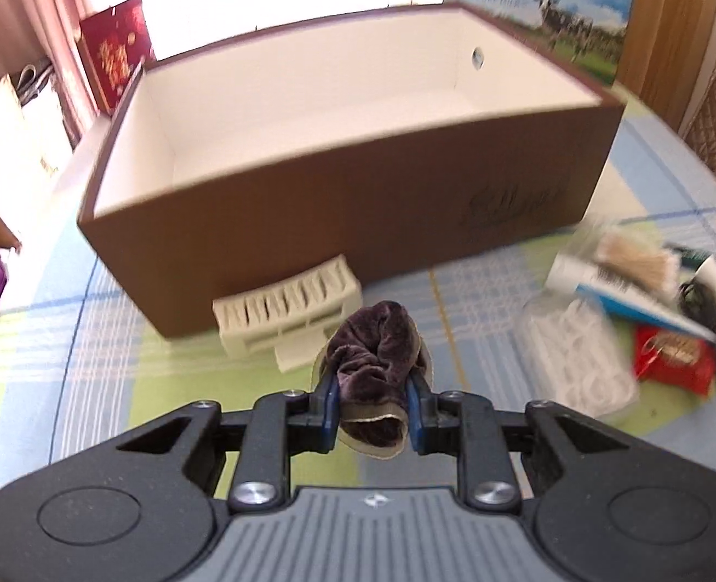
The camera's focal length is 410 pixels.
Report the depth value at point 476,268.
28.8 cm.
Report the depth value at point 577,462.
6.4 cm.
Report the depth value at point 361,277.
27.2 cm.
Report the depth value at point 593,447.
7.7 cm.
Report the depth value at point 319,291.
23.6 cm.
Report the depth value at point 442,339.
25.7 cm.
